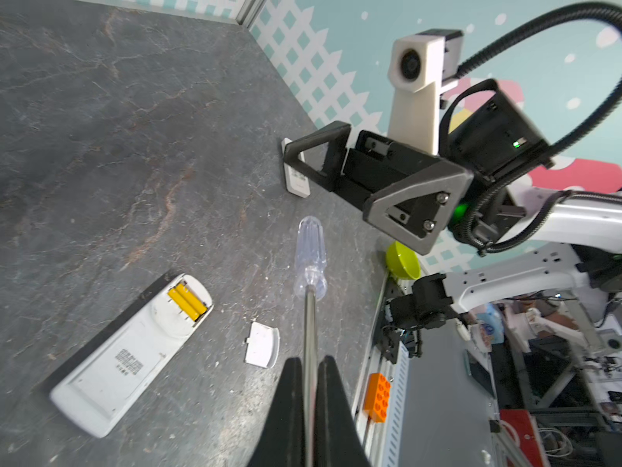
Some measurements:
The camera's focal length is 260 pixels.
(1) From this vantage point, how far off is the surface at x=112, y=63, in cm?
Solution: 36.5 cm.
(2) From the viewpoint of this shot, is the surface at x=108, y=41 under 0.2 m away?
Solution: Nope.
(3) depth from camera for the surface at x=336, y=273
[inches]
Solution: 21.2 in.
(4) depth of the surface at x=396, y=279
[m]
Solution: 0.696 m.
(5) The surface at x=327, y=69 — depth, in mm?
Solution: 703 mm.
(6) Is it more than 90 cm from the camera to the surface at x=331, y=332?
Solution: Nope.
